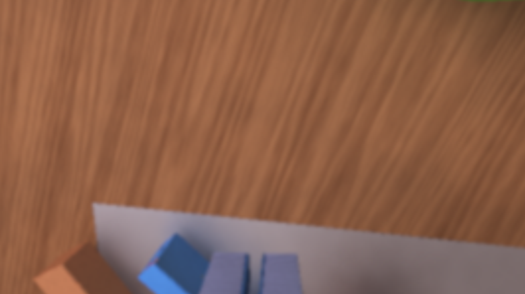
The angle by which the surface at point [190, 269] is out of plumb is 0 deg.
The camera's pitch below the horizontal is 70 deg.
